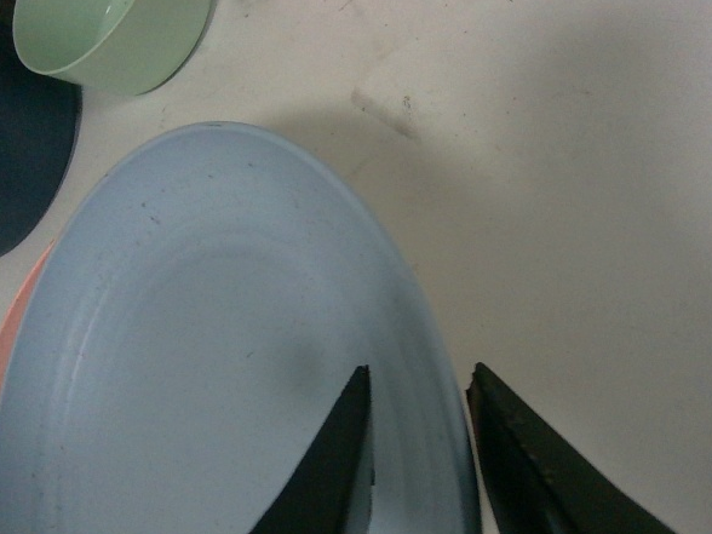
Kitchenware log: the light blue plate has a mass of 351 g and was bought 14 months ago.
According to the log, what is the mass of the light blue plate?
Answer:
351 g
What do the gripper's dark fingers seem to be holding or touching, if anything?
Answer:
The fingers are on either side of the rim of the light blue plate, seemingly gripping it or about to.
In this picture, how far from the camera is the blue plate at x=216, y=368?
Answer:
Its depth is about 15.7 cm.
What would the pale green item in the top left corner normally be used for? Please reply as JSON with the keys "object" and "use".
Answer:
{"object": "pale green cup or bowl", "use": "holding drinks or food"}
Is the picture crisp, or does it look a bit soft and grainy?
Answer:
It looks a bit soft and grainy, with fairly dim lighting.
